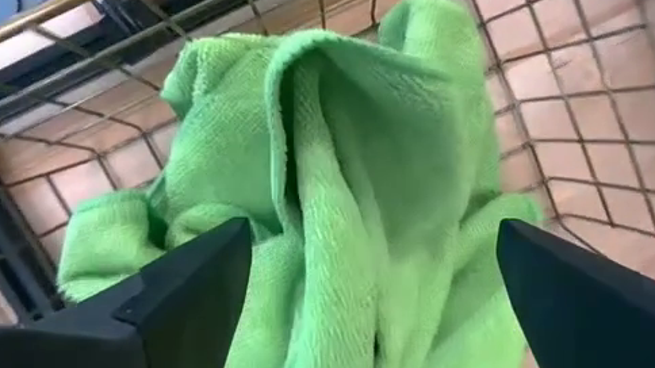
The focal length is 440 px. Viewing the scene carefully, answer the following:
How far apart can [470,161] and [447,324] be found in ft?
0.238

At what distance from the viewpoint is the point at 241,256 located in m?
0.097

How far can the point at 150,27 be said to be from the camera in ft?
0.678

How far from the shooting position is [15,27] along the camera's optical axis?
0.403ft

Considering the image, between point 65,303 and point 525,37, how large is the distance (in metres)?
0.305

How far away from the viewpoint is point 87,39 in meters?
0.216

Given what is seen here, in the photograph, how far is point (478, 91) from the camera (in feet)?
0.616

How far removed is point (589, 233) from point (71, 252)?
0.283 meters

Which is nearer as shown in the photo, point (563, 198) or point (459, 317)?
point (459, 317)

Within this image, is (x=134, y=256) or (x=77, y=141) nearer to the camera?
(x=134, y=256)

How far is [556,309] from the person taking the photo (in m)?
0.084

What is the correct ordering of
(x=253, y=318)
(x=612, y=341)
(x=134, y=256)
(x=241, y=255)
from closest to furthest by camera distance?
(x=612, y=341)
(x=241, y=255)
(x=253, y=318)
(x=134, y=256)

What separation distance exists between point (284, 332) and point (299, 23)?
0.535 feet

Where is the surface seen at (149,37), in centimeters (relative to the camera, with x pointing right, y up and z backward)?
(-9.1, 7.5, -22.3)

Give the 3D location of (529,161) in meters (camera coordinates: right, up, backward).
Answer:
(0.122, 0.013, -0.259)

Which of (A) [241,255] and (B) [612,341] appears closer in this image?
(B) [612,341]

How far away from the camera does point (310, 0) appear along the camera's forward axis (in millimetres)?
236

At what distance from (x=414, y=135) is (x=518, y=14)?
154 mm

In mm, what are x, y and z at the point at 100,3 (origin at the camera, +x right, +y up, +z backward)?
(-107, 85, -204)

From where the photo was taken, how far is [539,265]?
0.089 metres

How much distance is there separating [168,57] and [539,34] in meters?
0.211

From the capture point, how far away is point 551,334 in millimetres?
86

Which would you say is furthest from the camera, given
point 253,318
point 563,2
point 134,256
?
point 563,2
